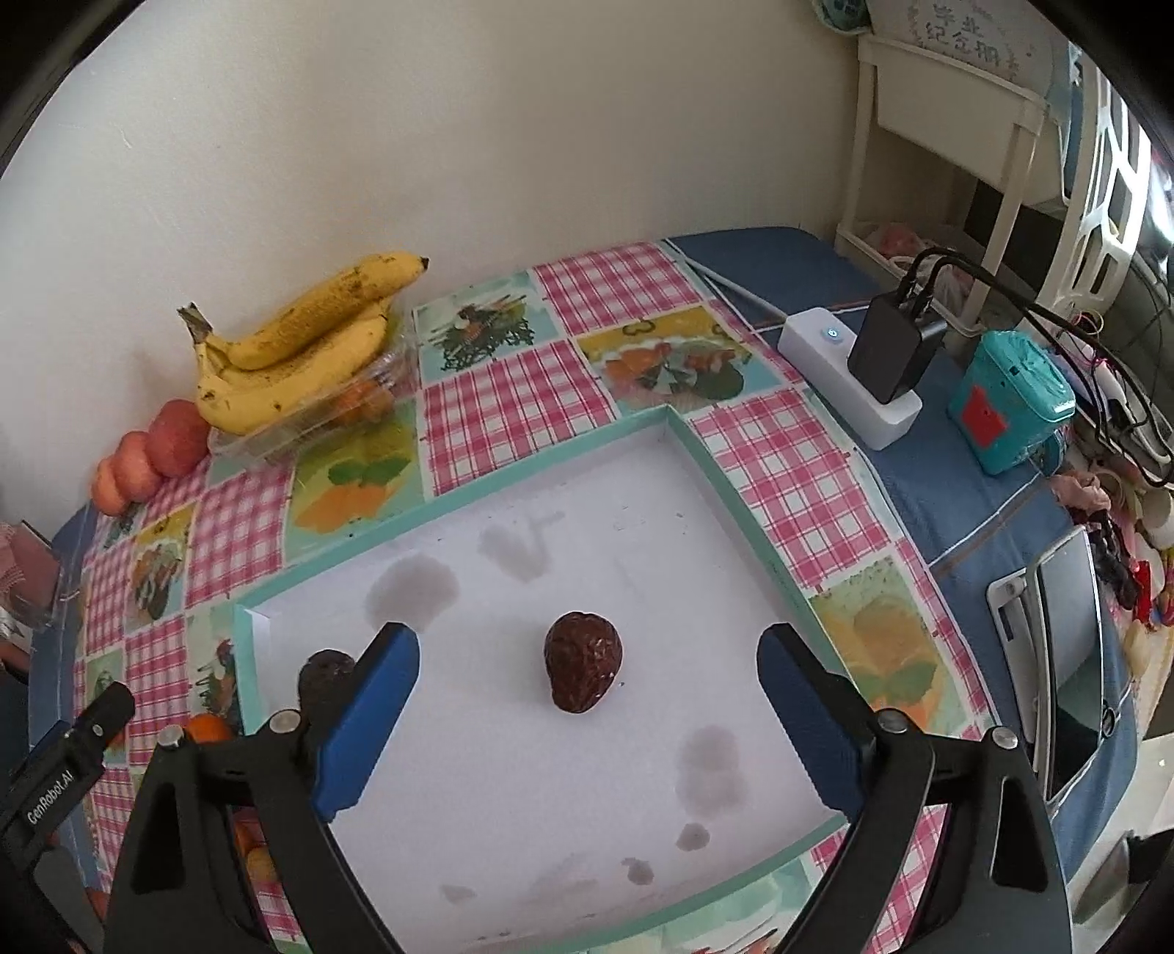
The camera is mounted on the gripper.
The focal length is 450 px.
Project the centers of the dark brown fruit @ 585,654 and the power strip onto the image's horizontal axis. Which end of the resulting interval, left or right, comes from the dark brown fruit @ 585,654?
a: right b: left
b

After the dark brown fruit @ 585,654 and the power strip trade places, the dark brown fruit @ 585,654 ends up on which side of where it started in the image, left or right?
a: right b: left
a

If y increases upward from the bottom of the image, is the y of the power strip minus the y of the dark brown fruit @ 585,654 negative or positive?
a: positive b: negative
a

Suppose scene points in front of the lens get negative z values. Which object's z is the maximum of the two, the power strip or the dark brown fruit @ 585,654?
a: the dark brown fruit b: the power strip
a

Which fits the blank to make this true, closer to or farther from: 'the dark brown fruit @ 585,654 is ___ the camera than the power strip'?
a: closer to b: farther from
a

